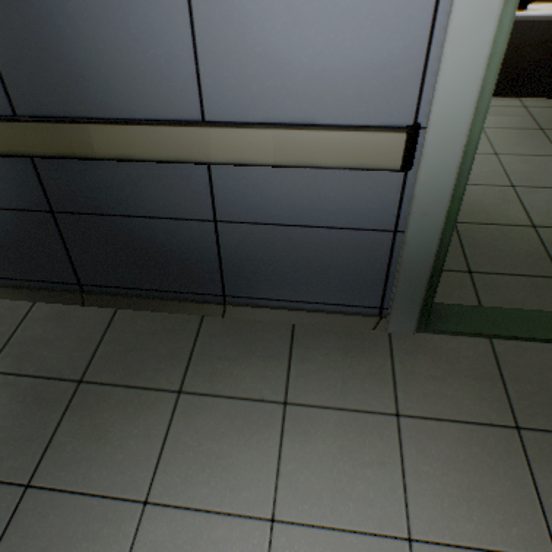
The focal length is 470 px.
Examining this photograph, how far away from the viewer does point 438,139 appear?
174cm

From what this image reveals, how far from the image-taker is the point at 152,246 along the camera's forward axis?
230 centimetres

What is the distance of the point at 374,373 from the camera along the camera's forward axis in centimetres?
231

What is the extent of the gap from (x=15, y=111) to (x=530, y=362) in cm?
262

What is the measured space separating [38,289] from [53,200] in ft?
2.21

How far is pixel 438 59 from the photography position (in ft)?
5.18

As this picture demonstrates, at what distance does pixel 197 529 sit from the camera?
5.91 feet

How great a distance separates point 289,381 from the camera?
2.28 metres

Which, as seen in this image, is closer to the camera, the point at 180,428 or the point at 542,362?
the point at 180,428

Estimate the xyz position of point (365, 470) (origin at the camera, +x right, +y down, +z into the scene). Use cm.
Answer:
(36, 78, 197)

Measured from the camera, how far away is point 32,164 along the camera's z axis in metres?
2.04

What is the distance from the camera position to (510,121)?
432 cm

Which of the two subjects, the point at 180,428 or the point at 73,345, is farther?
the point at 73,345

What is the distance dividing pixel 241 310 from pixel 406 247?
3.04 ft

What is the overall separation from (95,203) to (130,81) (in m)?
0.66

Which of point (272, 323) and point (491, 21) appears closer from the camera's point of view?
point (491, 21)

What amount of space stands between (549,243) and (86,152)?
2776mm

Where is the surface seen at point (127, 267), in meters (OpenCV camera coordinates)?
(-0.79, -0.05, 2.43)

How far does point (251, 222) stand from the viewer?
214 centimetres

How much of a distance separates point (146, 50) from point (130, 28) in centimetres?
9

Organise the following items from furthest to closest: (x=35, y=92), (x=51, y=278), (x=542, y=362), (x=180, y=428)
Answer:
(x=51, y=278) > (x=542, y=362) > (x=180, y=428) > (x=35, y=92)

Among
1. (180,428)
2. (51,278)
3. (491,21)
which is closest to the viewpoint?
(491,21)

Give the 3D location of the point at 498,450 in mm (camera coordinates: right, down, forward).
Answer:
(915, 714, 2033)
